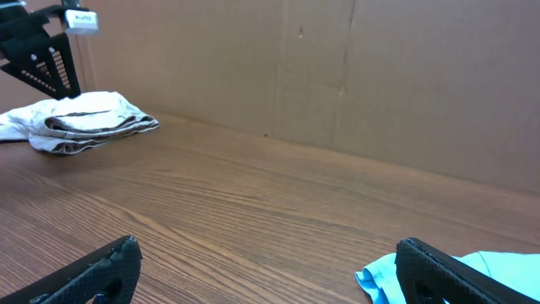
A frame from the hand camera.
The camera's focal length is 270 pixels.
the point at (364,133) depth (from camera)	23.7 inches
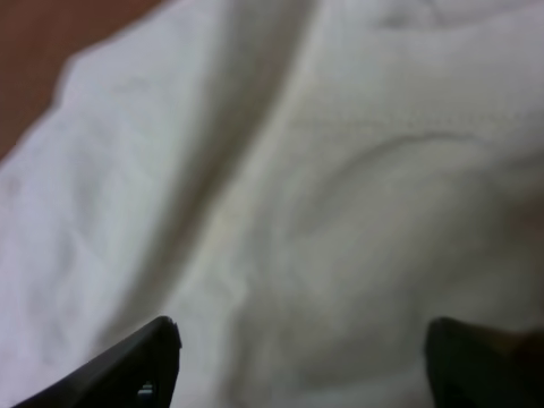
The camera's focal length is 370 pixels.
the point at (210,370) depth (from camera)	6.0 inches
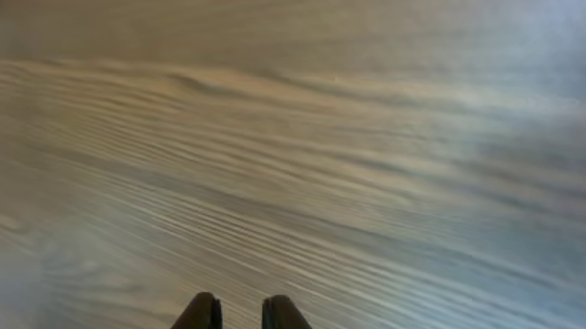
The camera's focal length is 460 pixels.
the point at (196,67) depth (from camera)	10.5 inches
